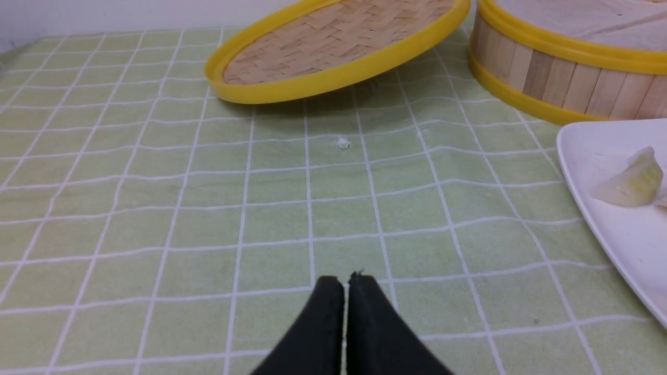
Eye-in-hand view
[request] how far away is point (39, 128) from point (248, 50)
In centimeters, please. Tell me briefly.
[reply] Straight-line distance, point (248, 50) to point (39, 128): 22.1 cm.
[request] What's the depth to point (208, 318)? In centimeters, please. Use a full sentence.
[reply] The distance between the camera and point (208, 318) comes out to 27.5 cm.
[request] Depth to point (560, 103), please. In centimeters, please. Use a full sentence.
[reply] The range from the camera to point (560, 103) is 40.2 cm.
[request] What distance separates point (86, 272) from the camera? In centimeters, please. Use a full sentence.
[reply] Measured from the camera, point (86, 272) is 30.3 cm away.
